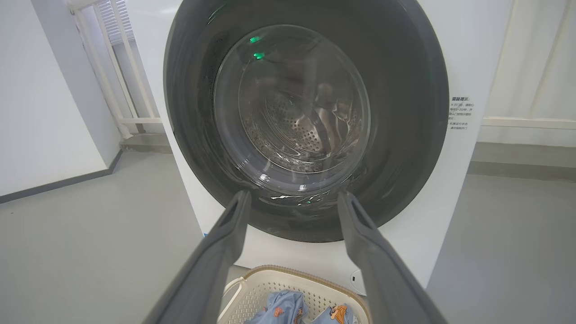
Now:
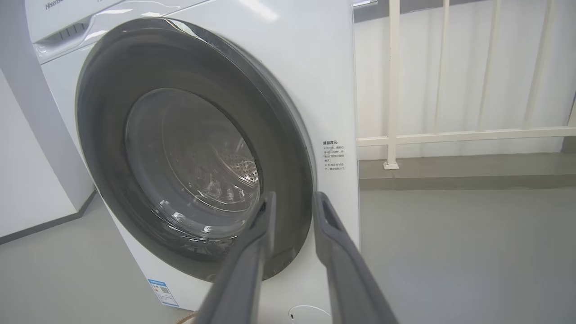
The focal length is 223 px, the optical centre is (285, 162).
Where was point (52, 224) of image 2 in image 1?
[83, 178]
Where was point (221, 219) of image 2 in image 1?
[297, 177]
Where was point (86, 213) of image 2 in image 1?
[115, 170]
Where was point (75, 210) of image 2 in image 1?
[106, 167]
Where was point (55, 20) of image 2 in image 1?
out of view
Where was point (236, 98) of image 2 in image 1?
[375, 38]
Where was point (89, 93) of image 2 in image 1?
[187, 25]
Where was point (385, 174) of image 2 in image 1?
hidden
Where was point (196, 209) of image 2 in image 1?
[270, 165]
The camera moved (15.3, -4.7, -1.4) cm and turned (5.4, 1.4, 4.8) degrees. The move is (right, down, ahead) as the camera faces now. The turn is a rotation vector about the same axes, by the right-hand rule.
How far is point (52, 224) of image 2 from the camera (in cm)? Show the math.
Same point in image 1: (83, 178)
Lens distortion: too large to triangulate
Depth ≈ 127.1 cm
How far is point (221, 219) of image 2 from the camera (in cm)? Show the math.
Same point in image 1: (297, 177)
Lens distortion: small
Corrected for the turn = (297, 177) rotated by (-5.4, -1.4, -4.8) degrees = (294, 197)
Disparity in x = 294 − 221 = 73 px
Pixels from centre = 294 − 285 = 9 px
Depth = (focal length × move right − pixels from centre × move ahead) ÷ disparity = (223 × 15.3 − 9 × (-1.4)) ÷ 73 = (3411.9 − (-12.6)) ÷ 73 = 3424.5 ÷ 73 = 46.9 cm
